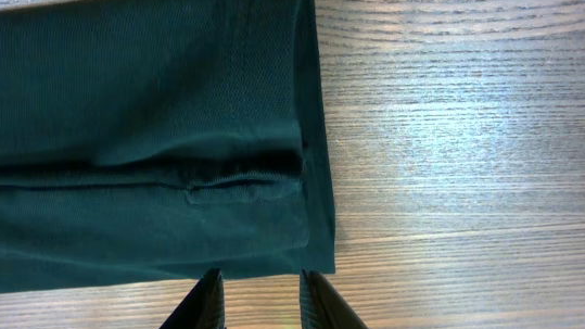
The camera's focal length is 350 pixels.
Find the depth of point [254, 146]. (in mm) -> 148 mm.
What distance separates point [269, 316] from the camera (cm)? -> 27.3 cm.
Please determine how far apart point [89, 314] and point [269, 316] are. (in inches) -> 5.3 in.
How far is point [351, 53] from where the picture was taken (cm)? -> 14.1 cm.
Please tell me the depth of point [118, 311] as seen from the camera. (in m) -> 0.253 m.
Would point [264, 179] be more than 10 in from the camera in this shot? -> No.
